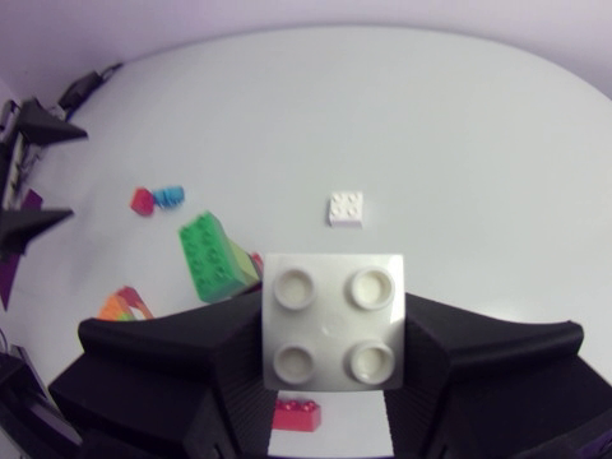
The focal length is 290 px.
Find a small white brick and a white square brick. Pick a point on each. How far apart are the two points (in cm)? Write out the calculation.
Small white brick: pixel (344, 199), depth: about 28.9 cm
White square brick: pixel (334, 307), depth: about 7.3 cm
Difference in the image plane: about 4.0 cm
Depth difference = 28.9 - 7.3 = 21.6 cm
Total distance = sqrt(difference in the image plane^2 + depth difference^2) = sqrt(4.0^2 + 21.6^2) = 22.0 cm
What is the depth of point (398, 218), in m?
0.290
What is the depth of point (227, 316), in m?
0.064
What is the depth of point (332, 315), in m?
0.072
